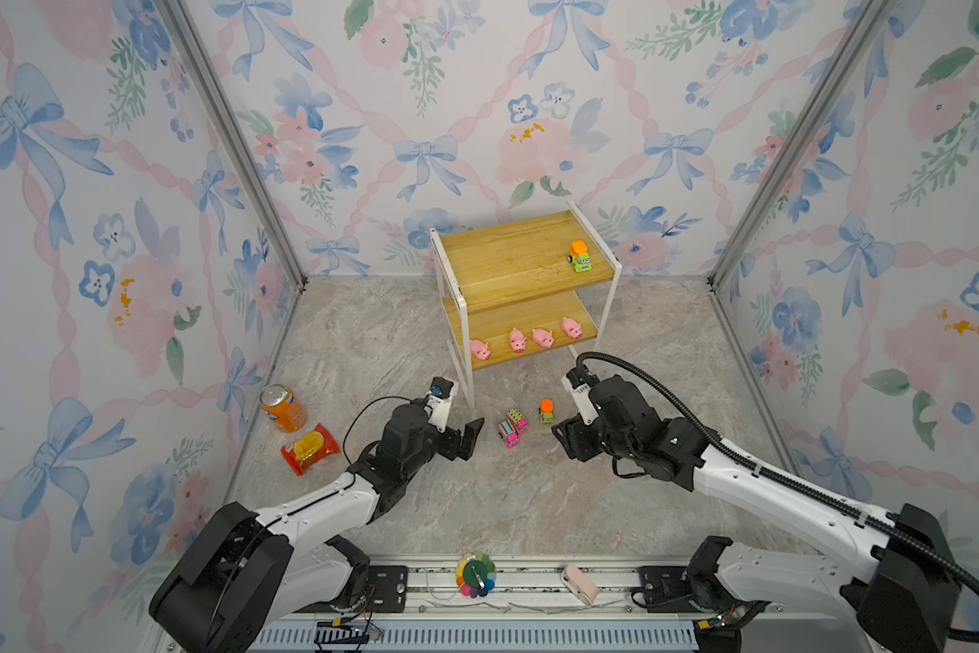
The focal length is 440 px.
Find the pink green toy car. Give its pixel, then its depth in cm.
(516, 419), 92.7 cm
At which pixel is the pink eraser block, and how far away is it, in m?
(572, 577), 0.741 m
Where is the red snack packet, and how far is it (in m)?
(316, 444), 0.902 m
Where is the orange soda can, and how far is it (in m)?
(280, 402), 0.862 m
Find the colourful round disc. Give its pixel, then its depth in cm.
(475, 577), 76.0 cm
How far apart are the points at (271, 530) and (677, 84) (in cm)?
100.5
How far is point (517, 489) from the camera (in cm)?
86.7
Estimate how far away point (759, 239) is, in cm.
108.4
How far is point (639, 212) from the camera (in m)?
1.095
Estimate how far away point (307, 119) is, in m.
0.915
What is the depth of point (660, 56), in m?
0.828
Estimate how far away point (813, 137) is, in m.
0.901
